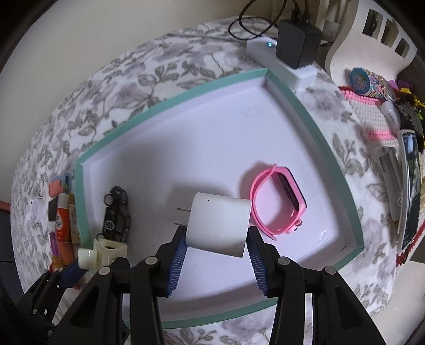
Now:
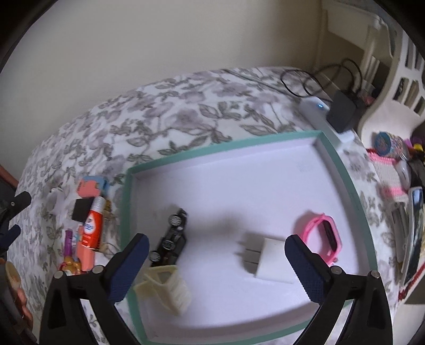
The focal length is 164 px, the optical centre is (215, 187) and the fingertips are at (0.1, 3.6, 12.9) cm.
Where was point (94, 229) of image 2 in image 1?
[62, 224]
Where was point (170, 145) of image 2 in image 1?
[112, 125]
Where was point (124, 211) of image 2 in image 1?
[79, 199]
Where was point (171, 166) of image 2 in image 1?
[111, 145]
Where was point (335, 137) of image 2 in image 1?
[290, 74]
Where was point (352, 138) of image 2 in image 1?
[314, 73]
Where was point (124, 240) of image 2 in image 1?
[83, 228]
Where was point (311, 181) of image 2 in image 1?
[261, 126]
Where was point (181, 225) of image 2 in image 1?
[115, 203]
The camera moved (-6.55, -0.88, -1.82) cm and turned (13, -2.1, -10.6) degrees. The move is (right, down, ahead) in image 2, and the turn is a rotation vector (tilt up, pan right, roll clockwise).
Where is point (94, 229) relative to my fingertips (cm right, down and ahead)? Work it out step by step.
Match in image 1: (62, 224)
Lens distortion: too large to triangulate
Estimated depth: about 17.2 cm
Right of the camera: about -16.3 cm
Down from the camera: about 5.7 cm
From the fingertips = (right, down, depth) - fingertips = (-16.3, 5.7, 17.2) - (0.1, 3.6, 12.9) = (-16.4, 2.1, 4.3) cm
Between the fingers? no
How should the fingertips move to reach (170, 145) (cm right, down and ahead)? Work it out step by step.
Match in image 1: (112, 125)
Lens distortion: too large to triangulate
Estimated depth: about 25.4 cm
Right of the camera: about -7.4 cm
Down from the camera: about -6.8 cm
From the fingertips = (right, down, depth) - fingertips = (-7.4, -6.8, 25.4) - (0.1, 3.6, 12.9) = (-7.5, -10.4, 12.5) cm
Between the fingers? no
